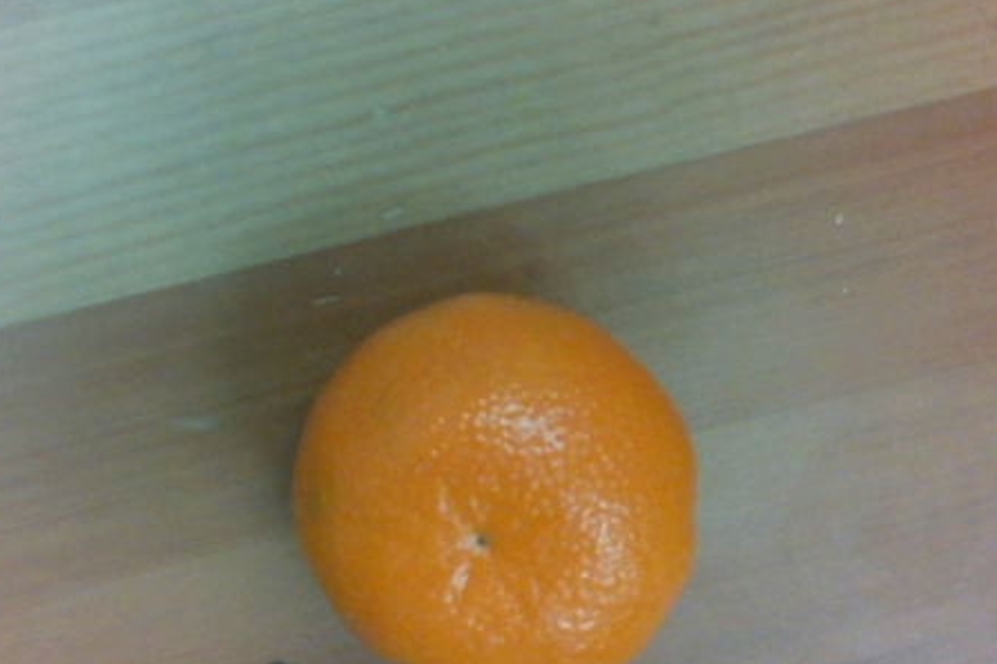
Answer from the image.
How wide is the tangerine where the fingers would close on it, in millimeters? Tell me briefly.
About 49 mm across.
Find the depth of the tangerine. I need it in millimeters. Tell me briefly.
Maybe 156 mm.
